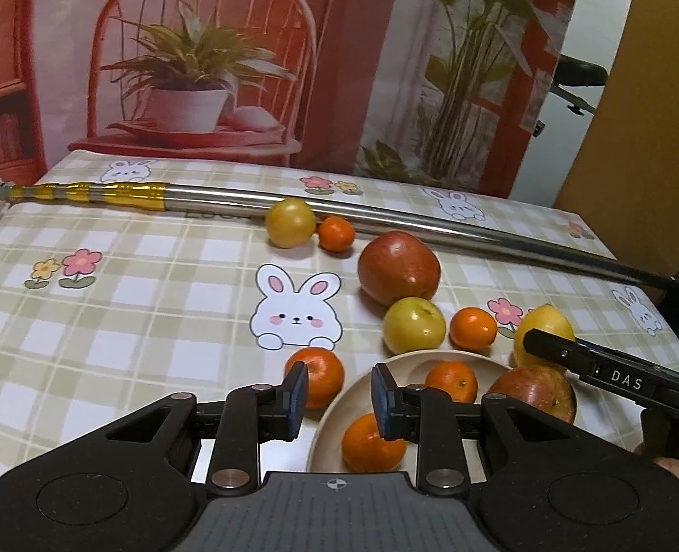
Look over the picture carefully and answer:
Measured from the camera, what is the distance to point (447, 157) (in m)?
0.719

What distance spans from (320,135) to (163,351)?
540 millimetres

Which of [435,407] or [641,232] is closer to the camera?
[435,407]

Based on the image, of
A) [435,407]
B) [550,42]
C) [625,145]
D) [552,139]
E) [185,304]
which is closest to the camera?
[435,407]

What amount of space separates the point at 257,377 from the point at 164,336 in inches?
3.05

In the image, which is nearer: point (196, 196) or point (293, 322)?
point (293, 322)

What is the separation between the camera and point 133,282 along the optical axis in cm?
27.6

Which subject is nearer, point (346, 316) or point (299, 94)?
point (346, 316)

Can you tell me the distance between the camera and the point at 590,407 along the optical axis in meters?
0.258

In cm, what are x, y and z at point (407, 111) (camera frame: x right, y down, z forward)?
(13.1, -31.8, 64.7)

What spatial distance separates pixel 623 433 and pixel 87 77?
904 millimetres

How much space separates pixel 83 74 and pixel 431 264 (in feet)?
2.176

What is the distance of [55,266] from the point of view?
0.872ft

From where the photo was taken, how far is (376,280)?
0.285m

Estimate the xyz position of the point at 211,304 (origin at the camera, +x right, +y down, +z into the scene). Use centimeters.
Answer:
(-10.2, 2.2, 27.8)

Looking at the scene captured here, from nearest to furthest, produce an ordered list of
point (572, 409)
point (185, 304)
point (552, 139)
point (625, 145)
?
1. point (572, 409)
2. point (185, 304)
3. point (625, 145)
4. point (552, 139)

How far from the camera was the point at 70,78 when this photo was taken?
455 millimetres

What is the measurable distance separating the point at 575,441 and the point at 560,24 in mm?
845

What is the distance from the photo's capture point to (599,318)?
362 millimetres

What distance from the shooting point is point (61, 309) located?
0.771ft

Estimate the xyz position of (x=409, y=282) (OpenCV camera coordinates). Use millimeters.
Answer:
(54, 5, 279)

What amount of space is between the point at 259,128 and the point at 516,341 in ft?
1.858

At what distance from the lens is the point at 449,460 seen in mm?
65
